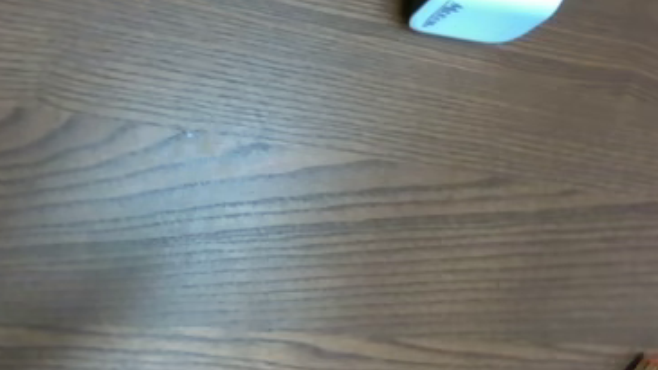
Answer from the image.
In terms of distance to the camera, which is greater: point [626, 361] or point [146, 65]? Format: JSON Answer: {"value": "point [626, 361]"}
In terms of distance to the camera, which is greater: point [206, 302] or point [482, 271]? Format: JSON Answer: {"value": "point [482, 271]"}
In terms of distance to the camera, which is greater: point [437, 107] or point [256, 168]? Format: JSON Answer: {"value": "point [437, 107]"}
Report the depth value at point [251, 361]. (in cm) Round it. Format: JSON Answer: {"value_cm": 36}
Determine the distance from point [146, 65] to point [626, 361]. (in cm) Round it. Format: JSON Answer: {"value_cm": 43}
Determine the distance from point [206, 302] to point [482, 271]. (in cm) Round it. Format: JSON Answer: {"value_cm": 20}
